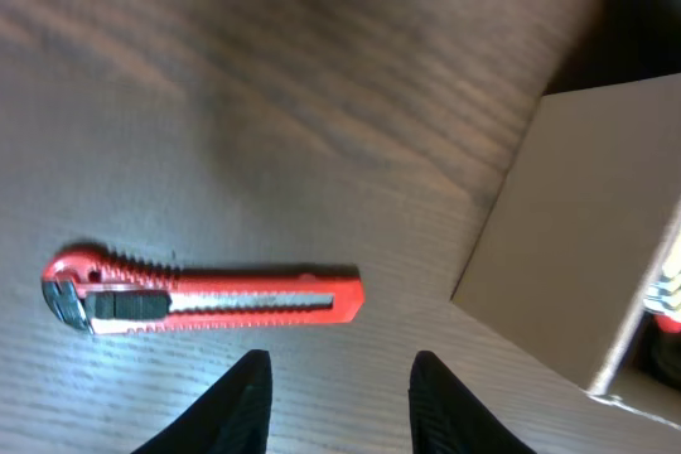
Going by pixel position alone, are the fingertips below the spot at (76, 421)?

No

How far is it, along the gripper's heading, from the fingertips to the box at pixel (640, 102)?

4.2in

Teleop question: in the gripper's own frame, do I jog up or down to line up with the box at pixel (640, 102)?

Up

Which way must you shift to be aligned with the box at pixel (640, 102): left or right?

Right

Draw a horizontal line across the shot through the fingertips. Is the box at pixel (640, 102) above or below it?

Above

